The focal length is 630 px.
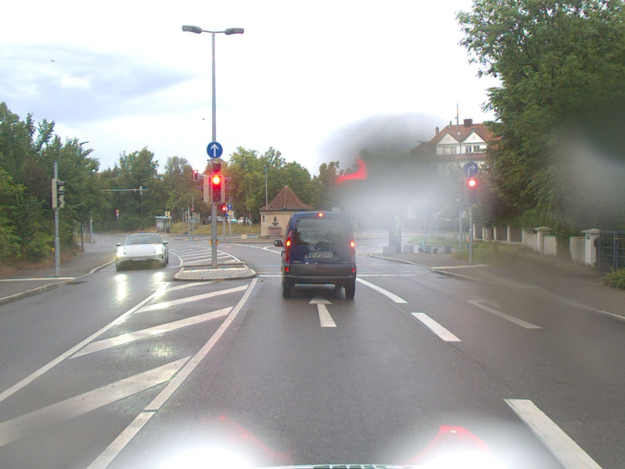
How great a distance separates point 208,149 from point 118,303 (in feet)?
33.0

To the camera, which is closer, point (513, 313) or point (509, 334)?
point (509, 334)

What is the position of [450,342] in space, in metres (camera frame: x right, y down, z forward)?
(1.90, 1.41, 8.64)

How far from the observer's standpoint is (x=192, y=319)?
10.8 m

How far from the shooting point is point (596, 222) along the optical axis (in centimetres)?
1835

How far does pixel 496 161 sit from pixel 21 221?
20.2m

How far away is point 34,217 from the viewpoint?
27.6 m

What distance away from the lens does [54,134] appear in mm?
29115

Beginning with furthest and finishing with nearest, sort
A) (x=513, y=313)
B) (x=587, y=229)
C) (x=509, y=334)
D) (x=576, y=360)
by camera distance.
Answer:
(x=587, y=229) → (x=513, y=313) → (x=509, y=334) → (x=576, y=360)

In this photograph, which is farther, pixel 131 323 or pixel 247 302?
pixel 247 302

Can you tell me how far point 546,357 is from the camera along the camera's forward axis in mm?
7626

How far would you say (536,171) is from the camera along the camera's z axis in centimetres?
1929

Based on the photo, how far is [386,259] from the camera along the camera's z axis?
30.0 metres

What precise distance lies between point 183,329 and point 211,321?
2.46 ft

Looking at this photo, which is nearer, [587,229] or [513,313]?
[513,313]

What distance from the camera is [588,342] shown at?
8663 millimetres

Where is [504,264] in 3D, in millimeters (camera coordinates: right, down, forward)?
(6954, 1025, 22641)

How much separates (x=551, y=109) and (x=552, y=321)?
28.7ft

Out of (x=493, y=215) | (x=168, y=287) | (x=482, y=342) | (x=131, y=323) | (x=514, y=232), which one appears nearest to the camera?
(x=482, y=342)

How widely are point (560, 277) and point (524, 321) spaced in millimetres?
7814

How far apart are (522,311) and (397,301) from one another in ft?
8.49

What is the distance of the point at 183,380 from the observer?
652cm

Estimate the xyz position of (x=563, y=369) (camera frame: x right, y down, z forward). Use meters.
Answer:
(2.80, 1.44, 6.98)
